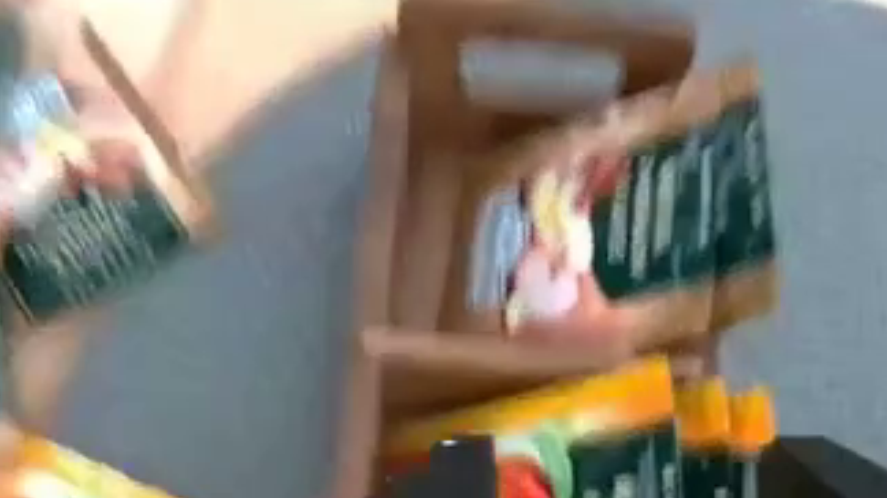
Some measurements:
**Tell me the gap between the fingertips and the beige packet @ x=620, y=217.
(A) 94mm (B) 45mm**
A

